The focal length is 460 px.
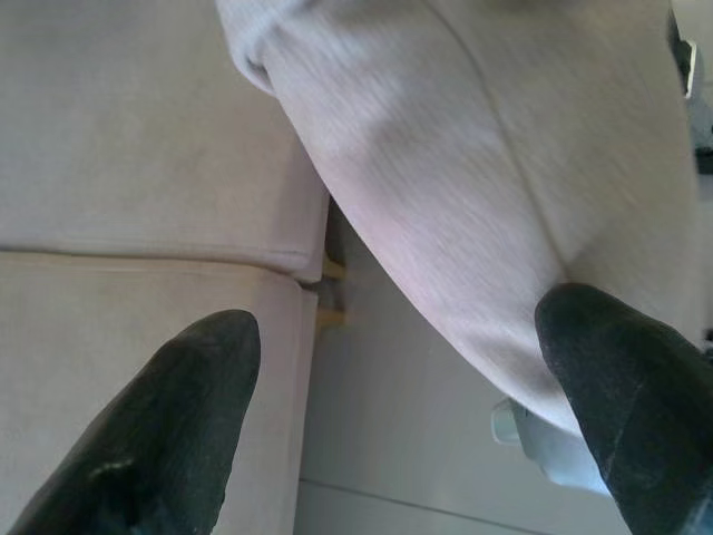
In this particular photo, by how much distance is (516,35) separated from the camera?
9.2 centimetres

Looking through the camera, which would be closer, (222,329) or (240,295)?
(222,329)

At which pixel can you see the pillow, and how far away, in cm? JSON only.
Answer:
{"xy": [469, 201], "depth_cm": 10.0}

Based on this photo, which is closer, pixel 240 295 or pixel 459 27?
pixel 459 27

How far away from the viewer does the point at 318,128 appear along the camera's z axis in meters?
0.114

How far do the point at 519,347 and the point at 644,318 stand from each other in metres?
0.033

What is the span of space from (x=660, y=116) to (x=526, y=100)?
0.035 m

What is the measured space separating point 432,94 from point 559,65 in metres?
0.027

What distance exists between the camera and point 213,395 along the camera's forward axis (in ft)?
0.247

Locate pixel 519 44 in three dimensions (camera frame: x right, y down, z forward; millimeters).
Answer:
(33, -46, 93)

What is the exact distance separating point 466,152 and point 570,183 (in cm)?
2.3

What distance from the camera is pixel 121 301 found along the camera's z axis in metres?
0.375

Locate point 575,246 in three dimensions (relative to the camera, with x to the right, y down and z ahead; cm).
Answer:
(4.7, -0.5, 9.9)

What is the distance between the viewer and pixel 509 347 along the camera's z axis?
109 mm

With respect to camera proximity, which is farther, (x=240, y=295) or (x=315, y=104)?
(x=240, y=295)

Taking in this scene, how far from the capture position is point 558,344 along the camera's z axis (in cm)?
9.0

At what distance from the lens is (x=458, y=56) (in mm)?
93

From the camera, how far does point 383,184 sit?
107mm
